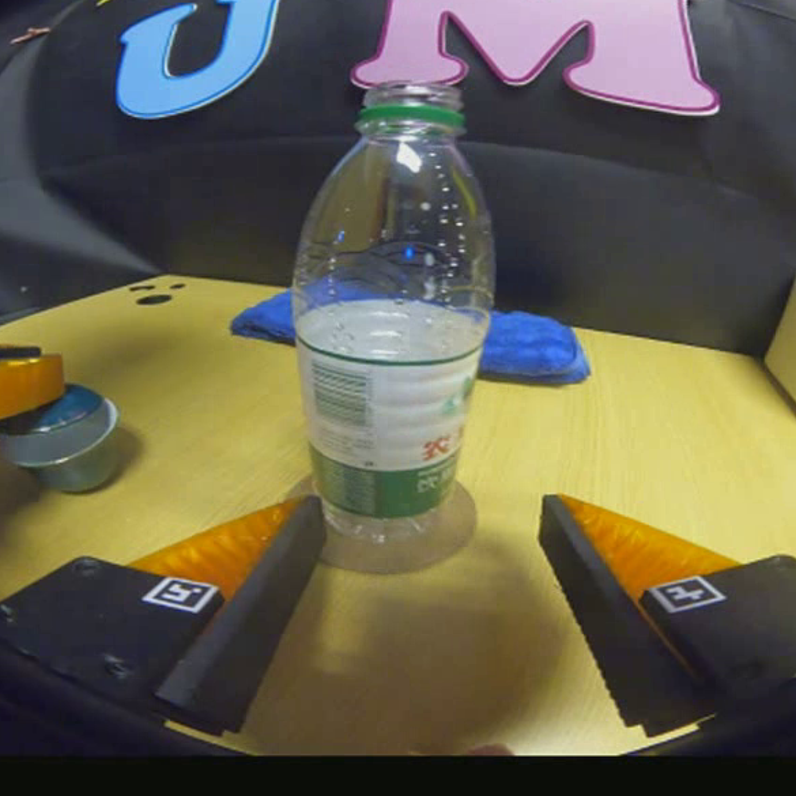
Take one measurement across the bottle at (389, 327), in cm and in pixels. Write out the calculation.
Actual span ≈ 6.4 cm
Endpoints: (295, 327), (487, 327)
Span in pixels = 487 − 295 = 192 px
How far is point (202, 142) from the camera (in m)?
0.477
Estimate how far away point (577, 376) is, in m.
0.387
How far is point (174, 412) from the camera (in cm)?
29.0
